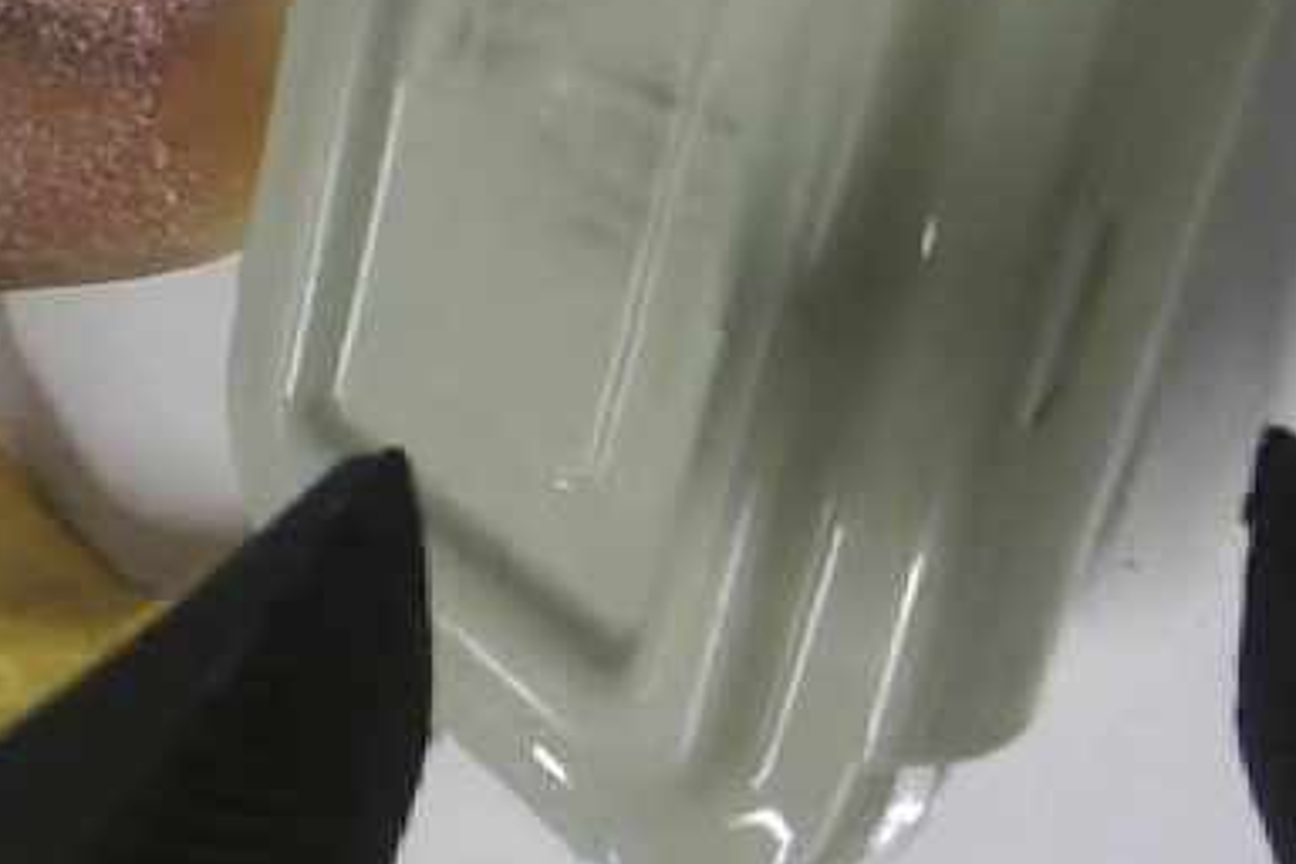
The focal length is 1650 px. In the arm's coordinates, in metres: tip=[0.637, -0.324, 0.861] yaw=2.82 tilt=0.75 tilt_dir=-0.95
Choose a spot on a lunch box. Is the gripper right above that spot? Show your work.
Lunch box: at (771, 143)
Going straight down, the gripper lands at: (1012, 504)
Offset right in the image ≈ -0.019 m
Offset up in the image ≈ 0.032 m
Image right, in the arm's axes = (cos(yaw), sin(yaw)) = (cos(2.82), sin(2.82)) = (-0.949, 0.316)
Image up, in the arm's axes = (-sin(yaw), cos(yaw)) = (-0.316, -0.949)
Move = offset right · image right + offset up · image up = -0.019 · (-0.949, 0.316) + 0.032 · (-0.316, -0.949) = (0.008, -0.036) m
New position = tip + move = (0.637, -0.324) + (0.008, -0.036) = (0.645, -0.360) m
Distance to move = √(0.008² + (-0.036)²) = 0.037 m
Lined up (within 0.02 m)? 0.037 ≥ 0.02, so no
